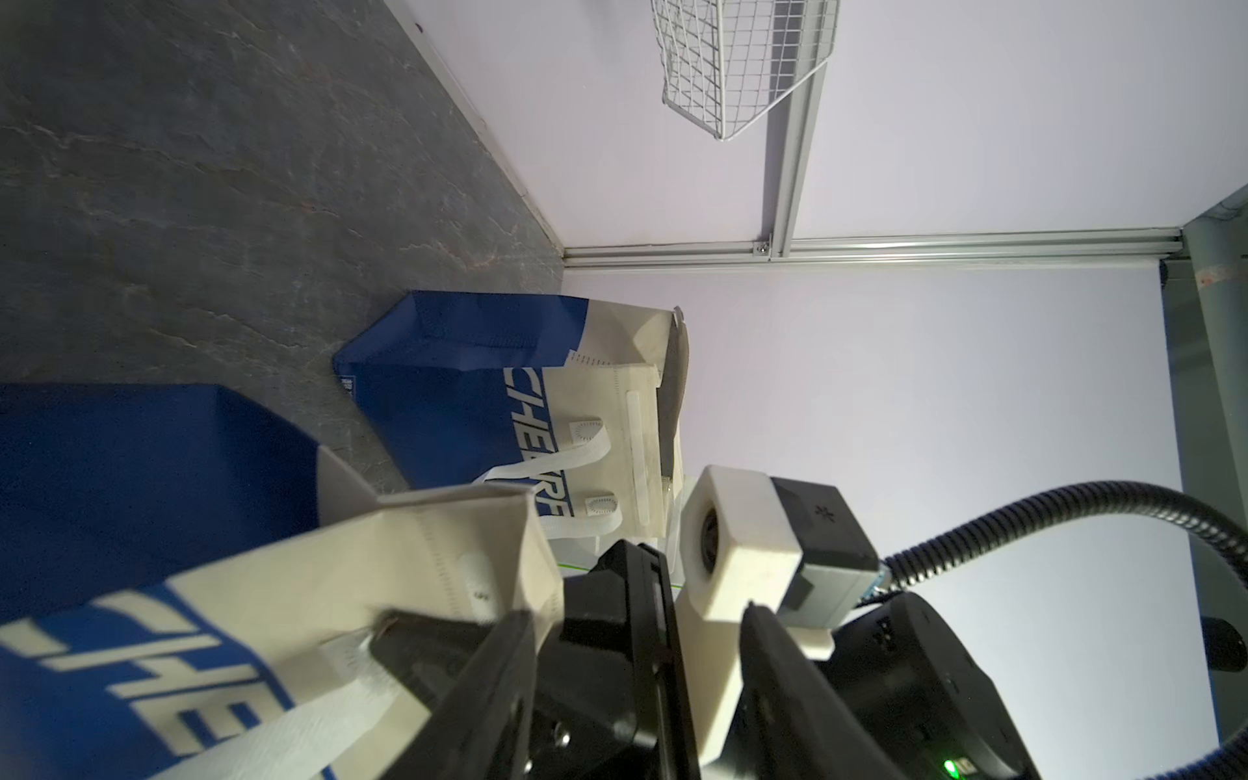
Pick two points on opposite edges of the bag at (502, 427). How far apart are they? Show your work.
Real size ≈ 25.7 cm
Opposite edges: (370, 421), (677, 435)
Apparent size = sqrt((677 - 370)^2 + (435 - 421)^2) = 307 px
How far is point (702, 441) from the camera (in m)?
0.75
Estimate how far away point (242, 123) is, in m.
0.29
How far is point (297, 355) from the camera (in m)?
0.33
